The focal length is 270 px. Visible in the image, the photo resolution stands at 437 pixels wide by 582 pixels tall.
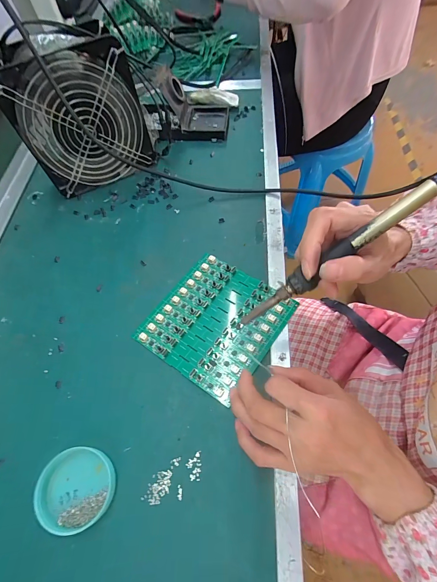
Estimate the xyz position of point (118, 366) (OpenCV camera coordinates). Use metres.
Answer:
(-0.109, 0.085, 0.288)

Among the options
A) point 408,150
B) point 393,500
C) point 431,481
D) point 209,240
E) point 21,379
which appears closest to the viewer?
point 393,500

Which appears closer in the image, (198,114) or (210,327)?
(210,327)

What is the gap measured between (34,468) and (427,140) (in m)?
2.268

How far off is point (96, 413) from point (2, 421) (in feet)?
0.317

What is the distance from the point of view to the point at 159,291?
33.6 cm

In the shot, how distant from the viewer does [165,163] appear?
0.454m

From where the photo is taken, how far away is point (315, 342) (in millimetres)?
461

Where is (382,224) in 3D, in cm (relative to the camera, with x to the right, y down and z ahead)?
(12.0, -4.6, 20.6)

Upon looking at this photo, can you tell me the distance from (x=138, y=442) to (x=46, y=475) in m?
0.080

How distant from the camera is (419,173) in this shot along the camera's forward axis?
1.582 metres

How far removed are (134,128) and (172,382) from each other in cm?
34.7

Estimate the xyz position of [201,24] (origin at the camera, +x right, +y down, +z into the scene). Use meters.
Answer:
(-0.038, -0.583, 0.689)

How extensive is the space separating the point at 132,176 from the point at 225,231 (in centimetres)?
18.0

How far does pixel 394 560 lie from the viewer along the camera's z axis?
0.203m

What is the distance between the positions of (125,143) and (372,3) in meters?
0.709

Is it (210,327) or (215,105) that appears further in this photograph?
(215,105)

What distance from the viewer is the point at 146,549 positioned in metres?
0.201

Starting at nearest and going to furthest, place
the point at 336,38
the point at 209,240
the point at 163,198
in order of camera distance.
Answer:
the point at 209,240 < the point at 163,198 < the point at 336,38

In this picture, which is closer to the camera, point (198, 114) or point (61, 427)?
point (61, 427)

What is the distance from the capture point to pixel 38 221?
1.345 feet

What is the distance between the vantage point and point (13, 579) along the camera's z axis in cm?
19.5

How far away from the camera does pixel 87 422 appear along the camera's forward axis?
0.260 meters
